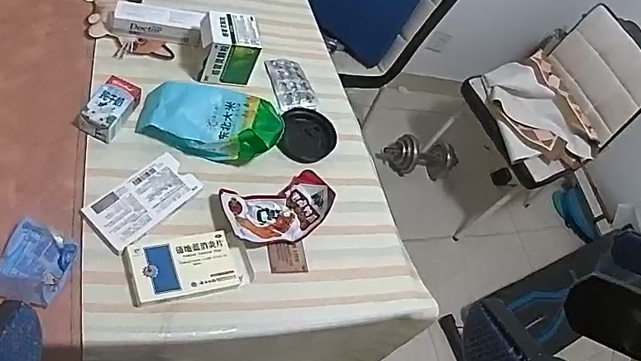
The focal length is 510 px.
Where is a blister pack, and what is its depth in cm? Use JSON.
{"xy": [289, 81], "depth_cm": 84.7}
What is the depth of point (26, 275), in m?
0.50
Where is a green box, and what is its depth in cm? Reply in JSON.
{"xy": [232, 48], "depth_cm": 73.7}
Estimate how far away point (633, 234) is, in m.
0.20
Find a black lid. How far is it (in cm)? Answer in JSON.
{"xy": [308, 135], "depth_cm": 78.3}
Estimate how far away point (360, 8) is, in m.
1.40
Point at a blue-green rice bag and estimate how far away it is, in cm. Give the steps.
Pixel: (211, 122)
Edge pixels: (143, 103), (279, 139)
Size in the image = sqrt((279 - 143)^2 + (139 - 103)^2) = 141 px
Actual size ≈ 19.6 cm
Depth = focal length * actual size / size in the image = 510 * 19.6 / 141 = 70.9 cm
